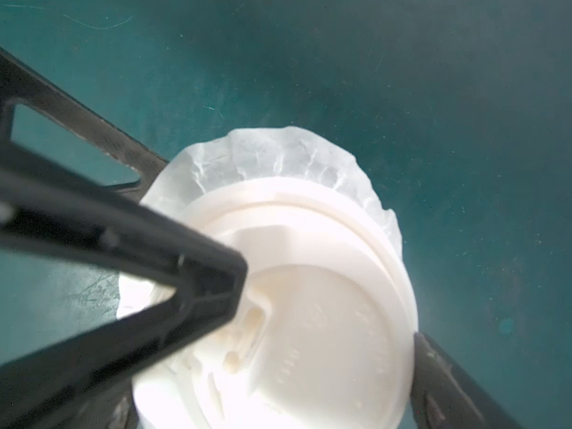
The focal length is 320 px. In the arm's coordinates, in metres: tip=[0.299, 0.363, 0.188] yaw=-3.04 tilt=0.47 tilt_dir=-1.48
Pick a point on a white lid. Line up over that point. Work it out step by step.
White lid: at (290, 387)
Going straight down, the gripper lands at: (266, 360)
Gap right in the image: about 0.007 m
Gap up in the image: about -0.008 m
Image right, in the arm's axes = (cos(yaw), sin(yaw)) = (cos(-3.04), sin(-3.04)) = (-0.995, -0.101)
Image up, in the arm's axes = (-sin(yaw), cos(yaw)) = (0.101, -0.995)
Move = gap right * image right + gap up * image up = 0.007 * (-0.995, -0.101) + (-0.008) * (0.101, -0.995) = (-0.008, 0.007) m
Target = tip + move = (0.299, 0.363) + (-0.008, 0.007) = (0.291, 0.370) m
Distance to move = sqrt((-0.008)^2 + 0.007^2) = 0.011 m
Lined up before the move (within 0.02 m)? 0.011 < 0.02, so yes
